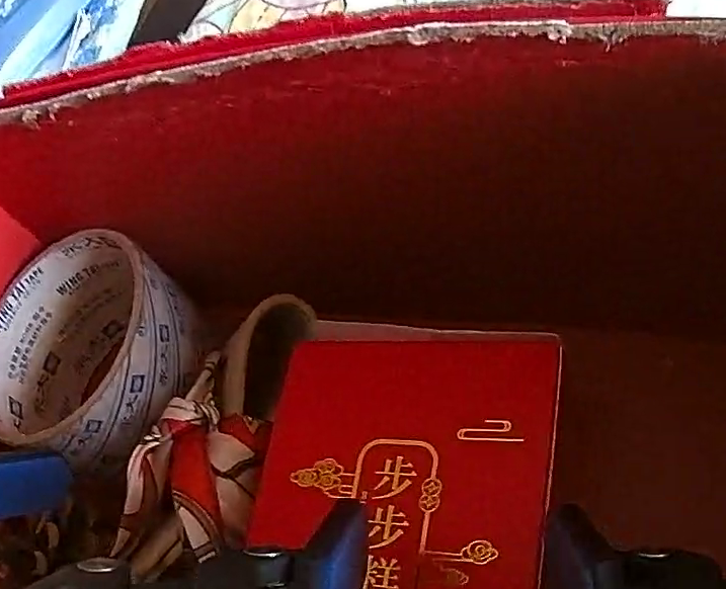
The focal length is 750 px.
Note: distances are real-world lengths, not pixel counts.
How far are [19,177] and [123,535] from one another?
11.9cm

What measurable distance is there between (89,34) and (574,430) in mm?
432

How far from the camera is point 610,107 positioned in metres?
0.144

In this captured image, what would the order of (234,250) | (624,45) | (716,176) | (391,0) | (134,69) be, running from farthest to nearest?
(391,0), (234,250), (134,69), (716,176), (624,45)

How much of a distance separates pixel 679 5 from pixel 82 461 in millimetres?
296

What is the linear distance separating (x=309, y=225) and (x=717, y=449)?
0.435 ft

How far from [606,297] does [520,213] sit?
44 mm

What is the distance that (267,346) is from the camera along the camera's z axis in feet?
0.747

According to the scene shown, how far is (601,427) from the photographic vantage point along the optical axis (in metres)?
0.211

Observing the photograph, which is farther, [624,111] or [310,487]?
[310,487]

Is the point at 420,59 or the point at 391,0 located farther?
the point at 391,0

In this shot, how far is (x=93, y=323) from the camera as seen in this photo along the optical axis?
0.290 m

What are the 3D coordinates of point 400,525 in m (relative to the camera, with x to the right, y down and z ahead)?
(0.008, 0.056, 0.177)

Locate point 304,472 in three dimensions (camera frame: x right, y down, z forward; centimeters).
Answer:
(-1.6, 4.6, 19.4)

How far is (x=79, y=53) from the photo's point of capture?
0.476 meters

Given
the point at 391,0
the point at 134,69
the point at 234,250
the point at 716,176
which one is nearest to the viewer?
the point at 716,176

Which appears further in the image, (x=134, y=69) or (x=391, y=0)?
(x=391, y=0)

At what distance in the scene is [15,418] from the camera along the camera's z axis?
0.249 meters

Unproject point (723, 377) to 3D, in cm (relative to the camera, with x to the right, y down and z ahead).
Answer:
(10.5, 2.4, 20.4)

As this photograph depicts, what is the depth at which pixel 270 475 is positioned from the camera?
7.75 inches

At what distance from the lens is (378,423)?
0.193 metres

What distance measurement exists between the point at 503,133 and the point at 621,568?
0.328 feet

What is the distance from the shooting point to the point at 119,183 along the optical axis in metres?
0.219
